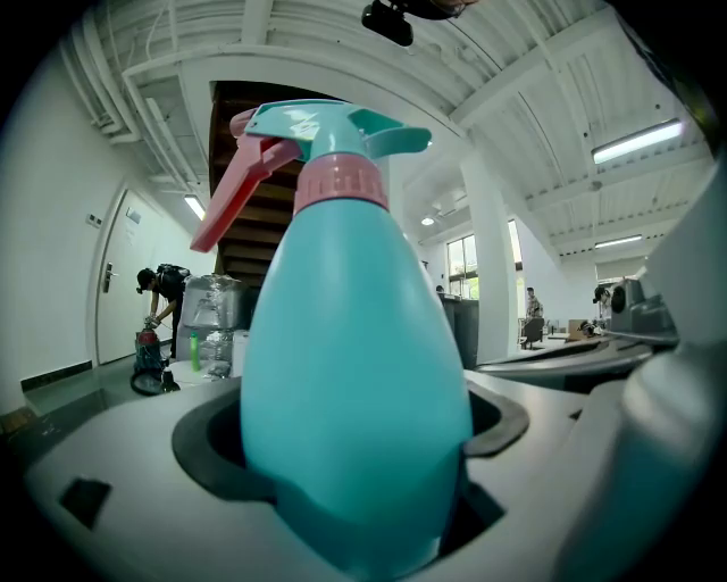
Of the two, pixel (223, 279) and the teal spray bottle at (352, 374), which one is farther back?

pixel (223, 279)

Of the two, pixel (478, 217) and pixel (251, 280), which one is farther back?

pixel (251, 280)

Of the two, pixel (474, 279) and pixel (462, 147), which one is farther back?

pixel (474, 279)

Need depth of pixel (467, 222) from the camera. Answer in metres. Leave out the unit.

5.96

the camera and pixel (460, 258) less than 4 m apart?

Nope.

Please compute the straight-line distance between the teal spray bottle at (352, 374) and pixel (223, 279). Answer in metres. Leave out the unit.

1.57

